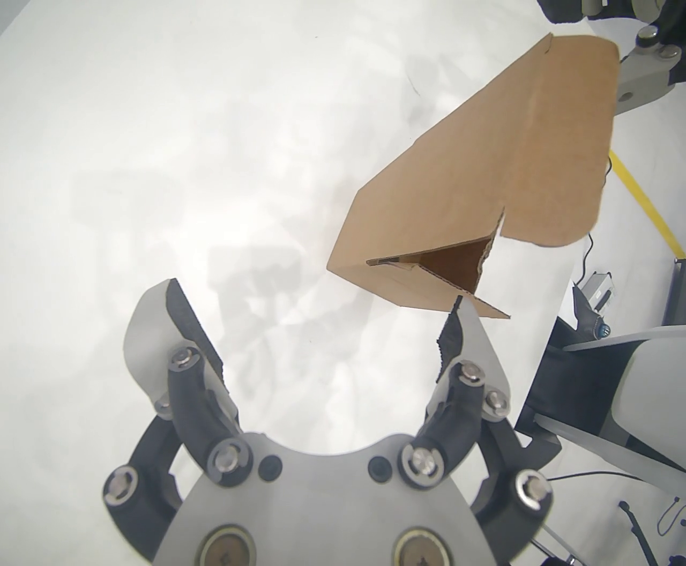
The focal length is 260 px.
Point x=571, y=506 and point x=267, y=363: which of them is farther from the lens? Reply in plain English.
When point x=571, y=506 and point x=267, y=363 are compared by camera distance, the farther is point x=571, y=506.
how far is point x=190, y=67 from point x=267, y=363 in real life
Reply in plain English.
distance from point x=267, y=363 to point x=190, y=67 is roughly 240 mm
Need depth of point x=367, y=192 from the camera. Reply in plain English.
From the look of it, point x=367, y=192 is 197 mm from the camera.
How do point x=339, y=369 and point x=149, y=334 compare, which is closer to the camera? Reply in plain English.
Comparing point x=339, y=369 with point x=149, y=334, the nearer to the camera is point x=149, y=334.
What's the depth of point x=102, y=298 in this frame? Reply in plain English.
Relative to the camera, point x=102, y=298 sits at a depth of 175 mm.
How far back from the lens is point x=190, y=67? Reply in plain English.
Measured from the camera, point x=190, y=67 is 185 mm away.
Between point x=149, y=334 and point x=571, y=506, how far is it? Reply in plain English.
The real-world distance between point x=571, y=506 and point x=149, y=334 is approximately 2113 mm.
